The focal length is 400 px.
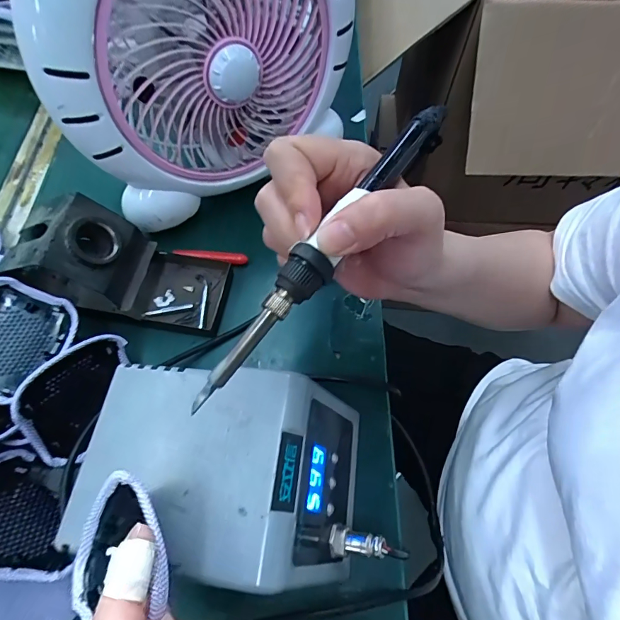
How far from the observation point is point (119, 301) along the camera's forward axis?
1.046 feet

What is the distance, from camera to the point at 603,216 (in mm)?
286

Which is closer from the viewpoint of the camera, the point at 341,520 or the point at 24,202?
the point at 341,520

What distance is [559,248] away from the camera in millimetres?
320

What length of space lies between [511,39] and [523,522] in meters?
0.517

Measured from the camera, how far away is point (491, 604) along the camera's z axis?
0.322 metres

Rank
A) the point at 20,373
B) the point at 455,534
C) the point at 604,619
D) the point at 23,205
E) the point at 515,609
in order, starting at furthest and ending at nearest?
the point at 23,205
the point at 455,534
the point at 515,609
the point at 20,373
the point at 604,619

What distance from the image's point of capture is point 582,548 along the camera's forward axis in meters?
0.223

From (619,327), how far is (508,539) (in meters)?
0.188

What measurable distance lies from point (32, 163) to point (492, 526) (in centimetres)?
58.5

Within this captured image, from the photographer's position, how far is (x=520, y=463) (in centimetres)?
33.4

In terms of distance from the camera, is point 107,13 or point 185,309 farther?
point 185,309

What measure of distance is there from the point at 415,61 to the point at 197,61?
46.6cm

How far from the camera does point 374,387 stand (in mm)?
322

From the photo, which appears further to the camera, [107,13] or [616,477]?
[107,13]

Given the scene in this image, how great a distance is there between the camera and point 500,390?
432 millimetres

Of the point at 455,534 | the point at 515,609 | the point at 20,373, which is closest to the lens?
the point at 20,373

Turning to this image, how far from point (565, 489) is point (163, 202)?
37.4cm

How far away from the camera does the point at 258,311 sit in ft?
1.186

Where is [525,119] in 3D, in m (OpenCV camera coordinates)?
(0.340, -0.301, 0.625)

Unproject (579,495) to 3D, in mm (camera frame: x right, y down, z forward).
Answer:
(155, 107, 228)

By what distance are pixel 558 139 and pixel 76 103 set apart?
2.435 ft

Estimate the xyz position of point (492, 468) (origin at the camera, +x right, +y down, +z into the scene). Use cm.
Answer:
(16.4, 14.2, 35.4)
